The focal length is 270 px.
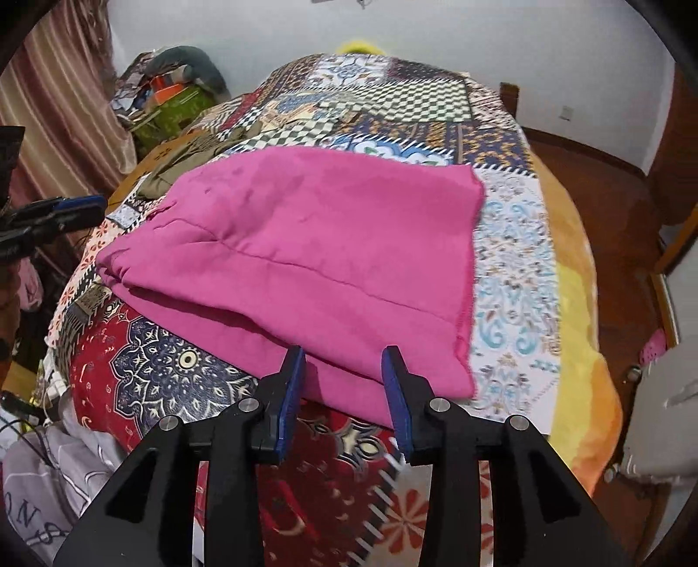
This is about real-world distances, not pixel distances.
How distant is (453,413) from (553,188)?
330 mm

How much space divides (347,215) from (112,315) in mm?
202

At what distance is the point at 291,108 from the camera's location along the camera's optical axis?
427mm

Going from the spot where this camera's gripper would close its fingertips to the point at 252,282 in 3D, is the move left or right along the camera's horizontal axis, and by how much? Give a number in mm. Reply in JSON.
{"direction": "left", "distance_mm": 54}

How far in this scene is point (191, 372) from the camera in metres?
0.12

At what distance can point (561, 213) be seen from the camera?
0.22m

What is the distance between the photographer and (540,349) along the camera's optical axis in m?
0.15

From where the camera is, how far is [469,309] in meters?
0.17

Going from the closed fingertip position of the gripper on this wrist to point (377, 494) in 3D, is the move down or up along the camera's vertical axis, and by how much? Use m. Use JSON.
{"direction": "down", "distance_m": 0.069}

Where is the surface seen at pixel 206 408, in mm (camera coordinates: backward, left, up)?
(-113, 67, -60)

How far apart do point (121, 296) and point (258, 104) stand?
0.60 metres

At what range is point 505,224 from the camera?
0.21 m

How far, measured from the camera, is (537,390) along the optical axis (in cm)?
13.7

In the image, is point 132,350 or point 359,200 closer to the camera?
point 132,350

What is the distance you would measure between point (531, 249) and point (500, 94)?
0.85 meters

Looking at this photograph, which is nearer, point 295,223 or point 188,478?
point 188,478

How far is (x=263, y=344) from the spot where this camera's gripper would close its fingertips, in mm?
44

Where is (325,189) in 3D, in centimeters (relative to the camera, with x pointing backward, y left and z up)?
(-22.1, 1.3, 8.6)

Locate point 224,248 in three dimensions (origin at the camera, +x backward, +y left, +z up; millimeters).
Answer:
(-169, 78, 28)

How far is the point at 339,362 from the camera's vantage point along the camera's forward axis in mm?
128

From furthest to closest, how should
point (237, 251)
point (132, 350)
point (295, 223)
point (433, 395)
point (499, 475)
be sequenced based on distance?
point (295, 223) → point (237, 251) → point (132, 350) → point (433, 395) → point (499, 475)

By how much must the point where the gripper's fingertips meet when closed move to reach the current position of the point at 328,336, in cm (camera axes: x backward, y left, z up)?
(-0.5, 0.7, 1.3)

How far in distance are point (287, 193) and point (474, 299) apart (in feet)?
0.56

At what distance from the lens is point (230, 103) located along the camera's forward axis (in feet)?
2.96

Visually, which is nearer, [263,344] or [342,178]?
[263,344]

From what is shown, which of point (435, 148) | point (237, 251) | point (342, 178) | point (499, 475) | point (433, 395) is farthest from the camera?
point (435, 148)

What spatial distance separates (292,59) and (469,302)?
5.590ft
